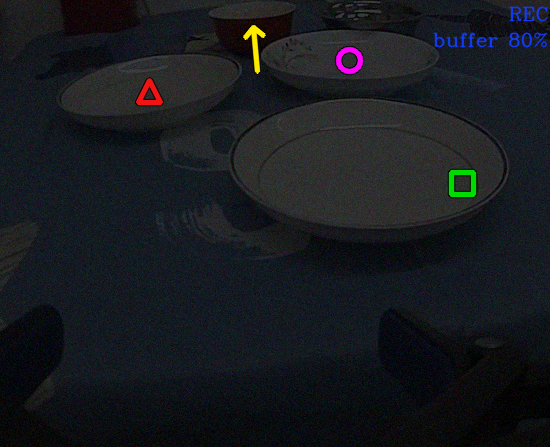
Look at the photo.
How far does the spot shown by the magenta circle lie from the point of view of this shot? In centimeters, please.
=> 56 cm
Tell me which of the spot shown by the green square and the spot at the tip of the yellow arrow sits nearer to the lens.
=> The spot shown by the green square
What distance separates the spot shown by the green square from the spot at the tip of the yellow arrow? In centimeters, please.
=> 35 cm
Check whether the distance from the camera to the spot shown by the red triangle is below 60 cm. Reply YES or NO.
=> YES
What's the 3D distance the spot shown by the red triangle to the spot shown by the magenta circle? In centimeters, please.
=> 22 cm
